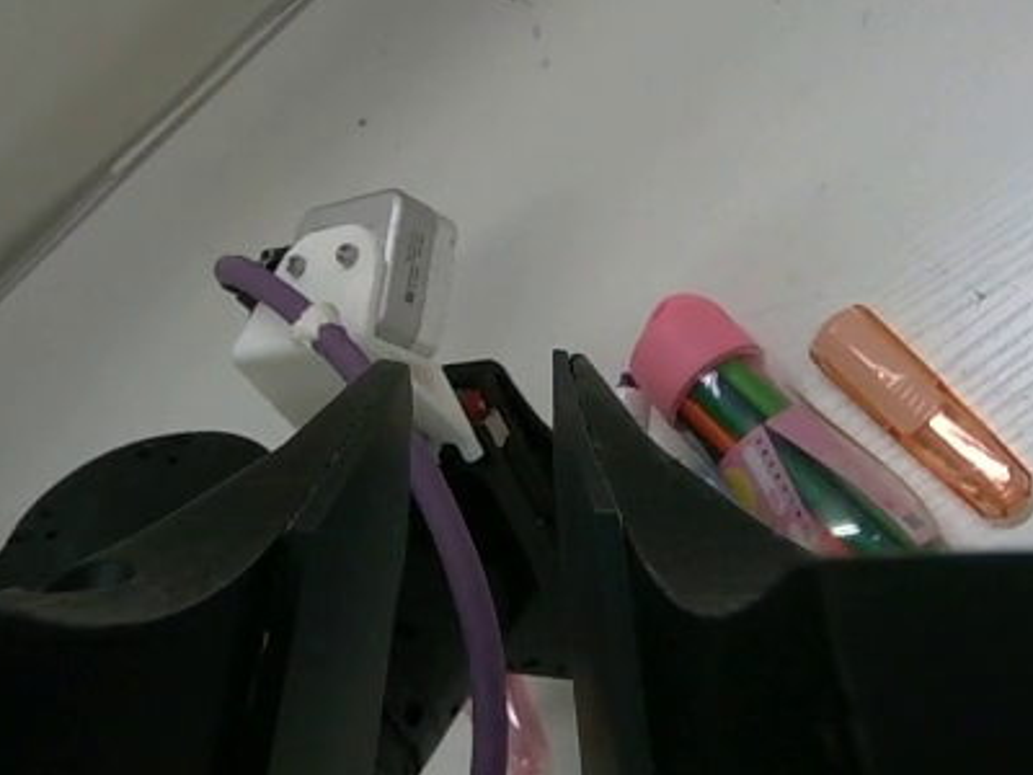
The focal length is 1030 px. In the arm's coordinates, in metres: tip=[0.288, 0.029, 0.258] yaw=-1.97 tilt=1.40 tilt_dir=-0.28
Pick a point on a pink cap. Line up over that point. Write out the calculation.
Pink cap: at (693, 337)
Where the gripper would land: (929, 591)
Error right in the image ≈ -0.055 m
Error up in the image ≈ 0.086 m
Image right, in the arm's axes = (cos(yaw), sin(yaw)) = (cos(-1.97), sin(-1.97)) = (-0.389, -0.921)
Image up, in the arm's axes = (-sin(yaw), cos(yaw)) = (0.921, -0.389)
Move = error right × image right + error up × image up = -0.055 × (-0.389, -0.921) + 0.086 × (0.921, -0.389) = (0.101, 0.017) m
New position = tip + move = (0.288, 0.029) + (0.101, 0.017) = (0.389, 0.046) m
Distance to move = √(0.101² + 0.017²) = 0.102 m
Already lined up (within 0.02 m)? 0.102 ≥ 0.02, so no
